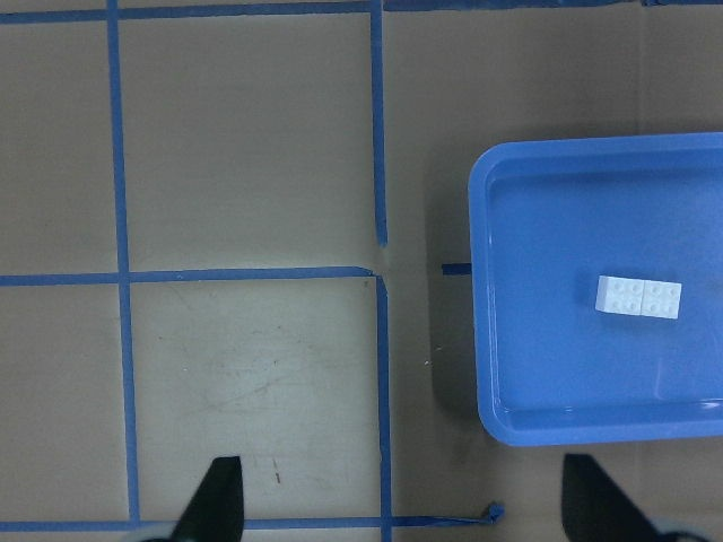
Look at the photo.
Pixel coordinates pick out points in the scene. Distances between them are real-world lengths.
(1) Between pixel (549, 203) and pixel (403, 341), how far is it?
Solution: roughly 18.3cm
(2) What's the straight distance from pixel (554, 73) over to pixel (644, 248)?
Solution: roughly 18.0cm
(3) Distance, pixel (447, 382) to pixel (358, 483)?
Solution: roughly 12.7cm
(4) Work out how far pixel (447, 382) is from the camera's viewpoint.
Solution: roughly 48.7cm
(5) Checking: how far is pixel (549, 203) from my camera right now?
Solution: roughly 47.8cm
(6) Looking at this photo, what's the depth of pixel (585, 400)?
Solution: roughly 48.7cm
